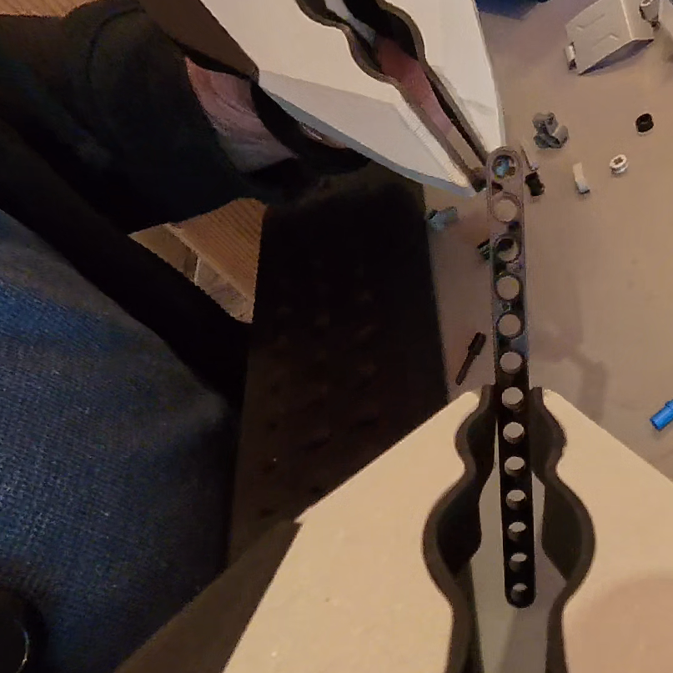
**Question:** Need depth of the point at [102, 280] from the camera. Reply in plain English.
**Answer:** Roughly 0.332 metres.

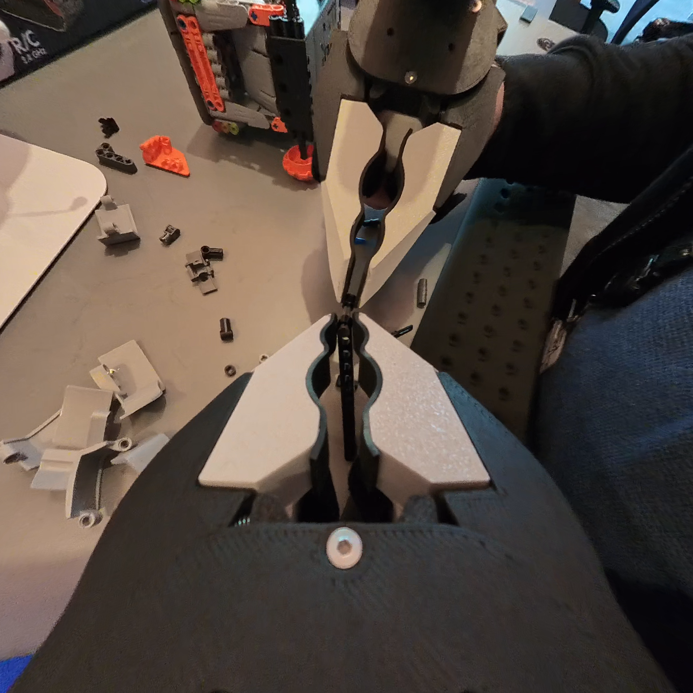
**Question:** Need depth of the thin black beam seen at [347, 390] from the camera. Reply in plain English.
**Answer:** Roughly 0.148 metres.

